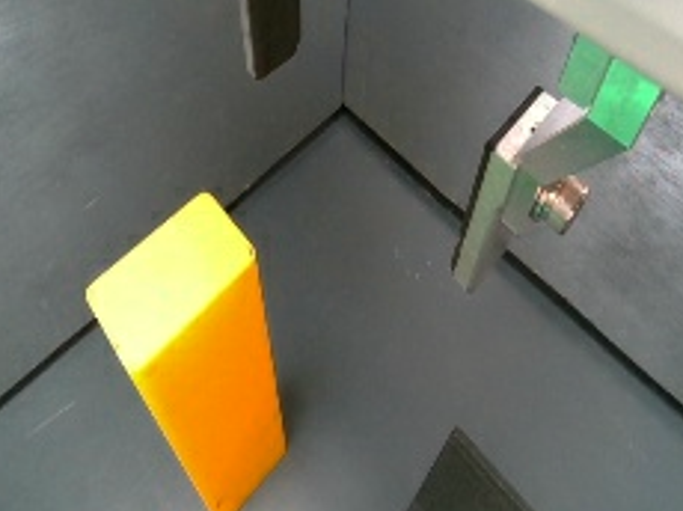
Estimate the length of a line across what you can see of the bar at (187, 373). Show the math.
Actual size ≈ 5.0 cm
Endpoints: (142, 400), (265, 328)
Size in the image = √((265 - 142)² + (400 - 328)²) = 143 px
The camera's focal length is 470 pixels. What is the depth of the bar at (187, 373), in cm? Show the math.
Distance from the camera = focal length × actual size / size in the image = 470 × 5.0 / 143 = 16.4 cm
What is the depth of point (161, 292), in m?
0.151
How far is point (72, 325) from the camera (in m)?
0.304
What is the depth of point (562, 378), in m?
0.301
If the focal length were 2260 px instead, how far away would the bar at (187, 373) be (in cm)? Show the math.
Distance from the camera = focal length × actual size / size in the image = 2260 × 5.0 / 143 = 79.0 cm
